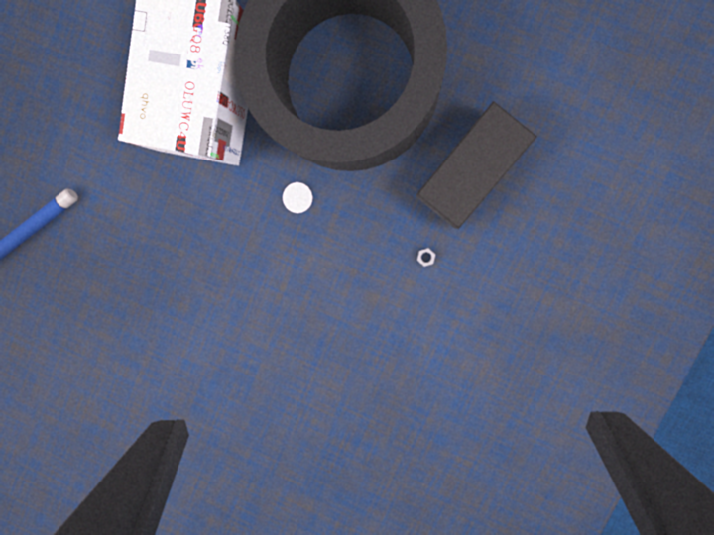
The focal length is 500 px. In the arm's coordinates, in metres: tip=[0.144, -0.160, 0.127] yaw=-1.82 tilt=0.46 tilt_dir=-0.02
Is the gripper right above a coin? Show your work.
Coin: at (297, 197)
Going straight down, the gripper lands at: (402, 288)
Gap right in the picture ≈ -0.064 m
Gap up in the picture ≈ 0.057 m
Picture right, in the arm's axes = (cos(yaw), sin(yaw)) = (cos(-1.82), sin(-1.82)) = (-0.247, -0.969)
Picture up, in the arm's axes = (-sin(yaw), cos(yaw)) = (0.969, -0.247)
Move = gap right * picture right + gap up * picture up = -0.064 * (-0.247, -0.969) + 0.057 * (0.969, -0.247) = (0.071, 0.048) m
Goal = tip + move = (0.144, -0.160) + (0.071, 0.048) = (0.215, -0.112) m
Length of the move = sqrt(0.071^2 + 0.048^2) = 0.086 m
Lined up (within 0.02 m)? 0.086 >= 0.02, so no
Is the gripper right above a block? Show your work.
Block: at (476, 165)
Going straight down, the gripper lands at: (402, 288)
Gap right in the picture ≈ 0.041 m
Gap up in the picture ≈ 0.070 m
Picture right, in the arm's axes = (cos(yaw), sin(yaw)) = (cos(-1.82), sin(-1.82)) = (-0.247, -0.969)
Picture up, in the arm's axes = (-sin(yaw), cos(yaw)) = (0.969, -0.247)
Move = gap right * picture right + gap up * picture up = 0.041 * (-0.247, -0.969) + 0.070 * (0.969, -0.247) = (0.058, -0.057) m
Goal = tip + move = (0.144, -0.160) + (0.058, -0.057) = (0.202, -0.217) m
Length of the move = sqrt(0.058^2 + (-0.057)^2) = 0.081 m
Lined up (within 0.02 m)? 0.081 >= 0.02, so no
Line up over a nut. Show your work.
Nut: at (425, 263)
Going straight down, the gripper lands at: (402, 288)
Gap right in the picture ≈ 0.014 m
Gap up in the picture ≈ 0.016 m
Picture right, in the arm's axes = (cos(yaw), sin(yaw)) = (cos(-1.82), sin(-1.82)) = (-0.247, -0.969)
Picture up, in the arm's axes = (-sin(yaw), cos(yaw)) = (0.969, -0.247)
Move = gap right * picture right + gap up * picture up = 0.014 * (-0.247, -0.969) + 0.016 * (0.969, -0.247) = (0.012, -0.018) m
Goal = tip + move = (0.144, -0.160) + (0.012, -0.018) = (0.156, -0.178) m
Length of the move = sqrt(0.012^2 + (-0.018)^2) = 0.022 m
Lined up to begin with (within 0.02 m)? 0.022 >= 0.02, so no
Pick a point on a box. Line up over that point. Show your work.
Box: at (184, 79)
Going straight down, the gripper lands at: (402, 288)
Gap right in the picture ≈ -0.113 m
Gap up in the picture ≈ 0.118 m
Picture right, in the arm's axes = (cos(yaw), sin(yaw)) = (cos(-1.82), sin(-1.82)) = (-0.247, -0.969)
Picture up, in the arm's axes = (-sin(yaw), cos(yaw)) = (0.969, -0.247)
Move = gap right * picture right + gap up * picture up = -0.113 * (-0.247, -0.969) + 0.118 * (0.969, -0.247) = (0.142, 0.080) m
Goal = tip + move = (0.144, -0.160) + (0.142, 0.080) = (0.286, -0.080) m
Length of the move = sqrt(0.142^2 + 0.080^2) = 0.163 m
Lined up to begin with (within 0.02 m)? 0.163 >= 0.02, so no
